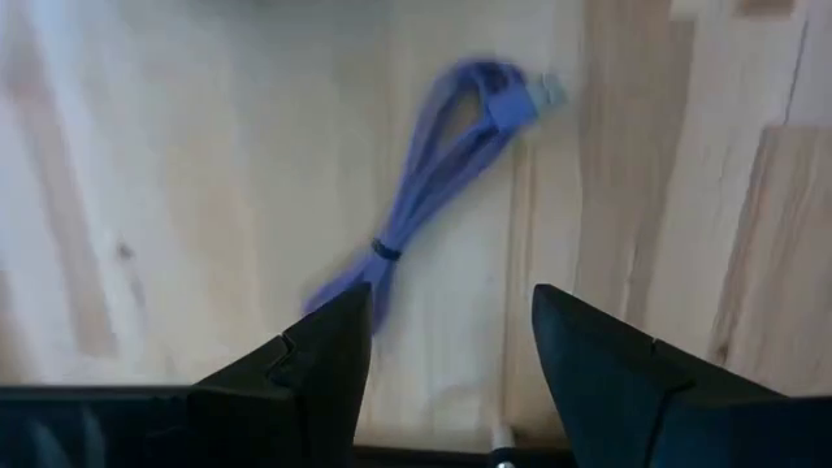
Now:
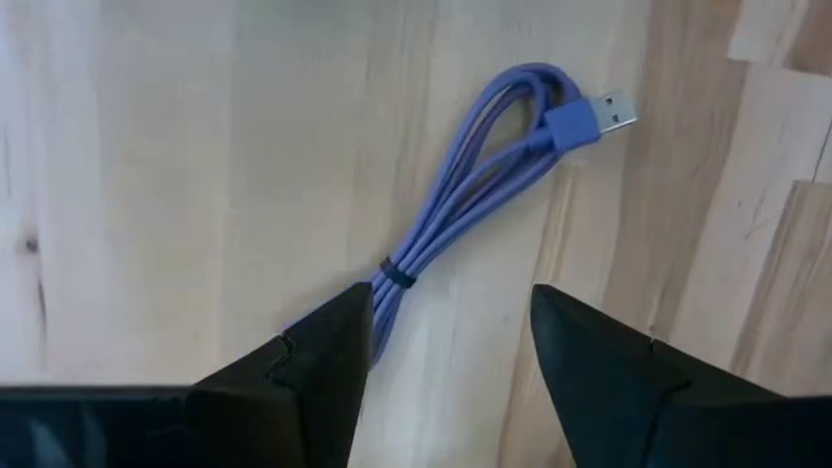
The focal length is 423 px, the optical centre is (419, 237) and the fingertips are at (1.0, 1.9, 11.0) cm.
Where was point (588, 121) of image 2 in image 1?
[525, 104]
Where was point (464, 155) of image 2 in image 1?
[425, 147]
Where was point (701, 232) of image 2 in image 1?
[668, 186]
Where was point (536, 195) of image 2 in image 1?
[499, 170]
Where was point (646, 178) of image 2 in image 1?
[603, 139]
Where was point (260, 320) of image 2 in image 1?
[290, 293]
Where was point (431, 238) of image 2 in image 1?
[408, 219]
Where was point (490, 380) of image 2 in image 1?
[484, 333]
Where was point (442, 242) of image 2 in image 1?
[418, 221]
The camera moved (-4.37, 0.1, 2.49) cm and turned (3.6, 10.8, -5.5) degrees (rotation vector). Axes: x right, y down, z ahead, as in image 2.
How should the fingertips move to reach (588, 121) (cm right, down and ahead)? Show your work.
In image 1: (525, 104)
Lens distortion: small
Without the rotation = (525, 104) rotated by (-3.6, -10.8, 5.5) degrees = (453, 143)
Parallax in x = 453 - 588 = -135 px
Pixels from centre = 453 - 419 = 34 px
Depth = (focal length * move right - pixels from centre * move ahead) / parallax = (423 * (-4.37) - 34 * 2.49) / (-135) = (-1848.51 - 84.66) / (-135) = -1933.17 / (-135) = 14.3 cm
Right of the camera = (x - centre x) * depth / focal length = (588 - 419) * 14.3 / 423 = 5.7 cm
Down from the camera = (y - centre y) * depth / focal length = (121 - 237) * 14.3 / 423 = -3.9 cm
Offset = (right, down, depth) - fingertips = (5.7, -3.9, 14.3) - (1.0, 1.9, 11.0) = (4.7, -5.8, 3.3) cm
Is that point where the fingertips would close? no
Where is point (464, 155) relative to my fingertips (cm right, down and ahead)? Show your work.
In image 1: (425, 147)
Lens distortion: small
Without the rotation = (425, 147) rotated by (-3.6, -10.8, 5.5) degrees = (352, 171)
Parallax in x = 352 - 464 = -112 px
Pixels from centre = 352 - 419 = -67 px
Depth = (focal length * move right - pixels from centre * move ahead) / parallax = (423 * (-4.37) - (-67) * 2.49) / (-112) = (-1848.51 - (-166.83)) / (-112) = -1681.68 / (-112) = 15.0 cm
Right of the camera = (x - centre x) * depth / focal length = (464 - 419) * 15.0 / 423 = 1.6 cm
Down from the camera = (y - centre y) * depth / focal length = (155 - 237) * 15.0 / 423 = -2.9 cm
Offset = (right, down, depth) - fingertips = (1.6, -2.9, 15.0) - (1.0, 1.9, 11.0) = (0.6, -4.8, 4.0) cm
Is that point where the fingertips would close? no
